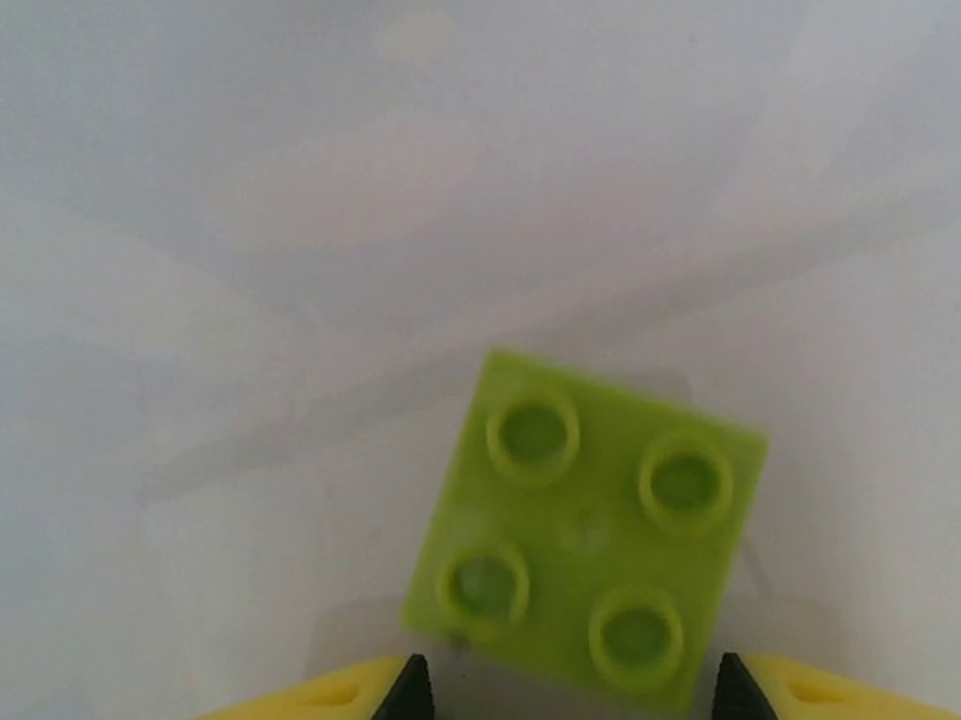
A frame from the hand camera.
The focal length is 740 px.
The real width of the small green brick at pixel (593, 504) is roughly 3 cm.
Along the camera's viewing axis, the small green brick at pixel (593, 504) is 8 cm out.
